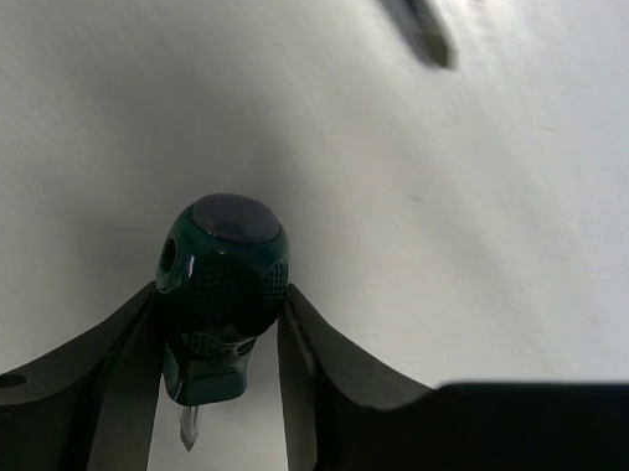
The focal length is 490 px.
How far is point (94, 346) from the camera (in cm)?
9.4
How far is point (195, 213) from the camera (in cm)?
12.1
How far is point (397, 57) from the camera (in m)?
0.116
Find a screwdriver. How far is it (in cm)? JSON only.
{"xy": [222, 265], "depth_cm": 11.4}
